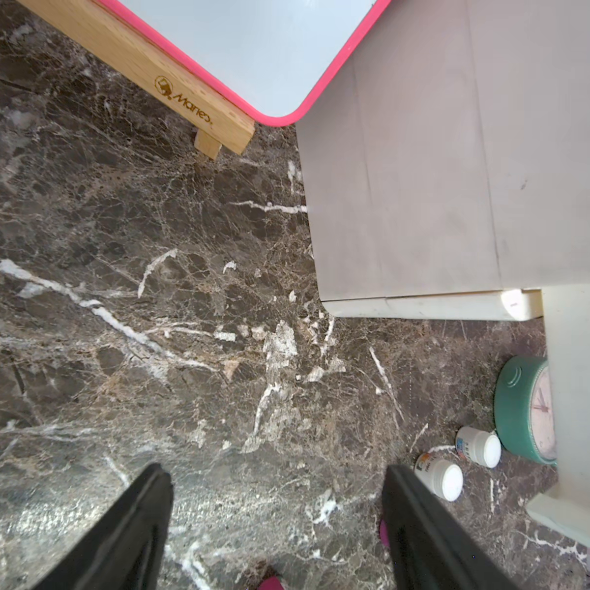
Looking down the gripper's axis, how far ahead of the tips is the wooden stand at pixel <93, 27>? Use mm. Format: JSON
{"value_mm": 148}

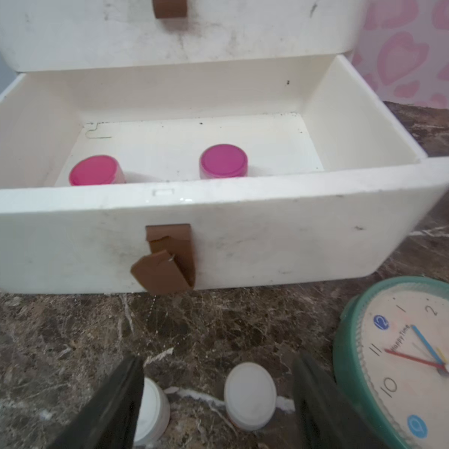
Looking down the gripper's axis, how far ahead of the tips is the magenta can at pixel <225, 159>? Use mm. Format: JSON
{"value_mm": 106}

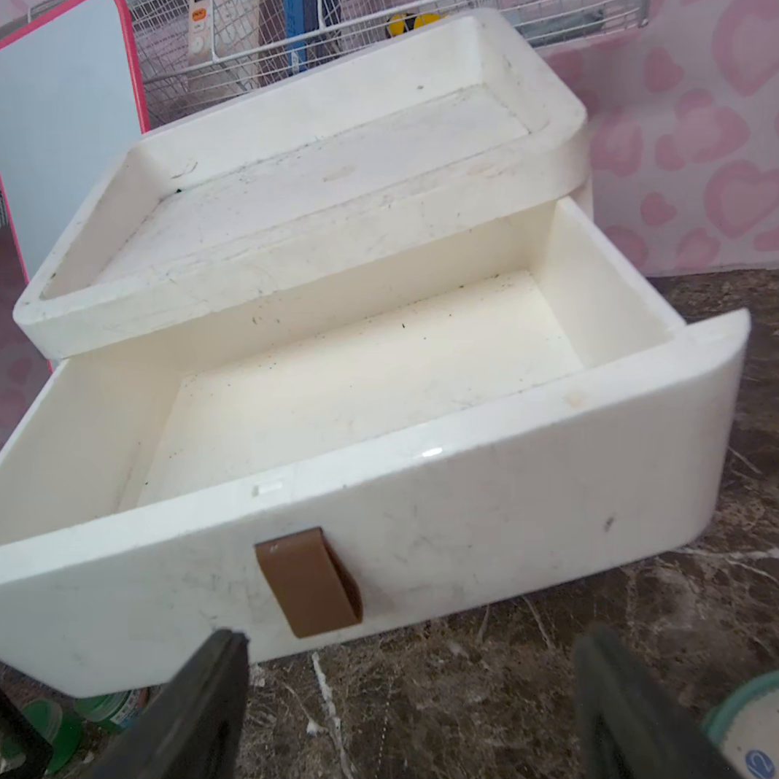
Looking down the gripper's axis, how far ahead of the tips is the drawer at pixel <206, 446>? Use mm. Format: JSON
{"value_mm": 154}

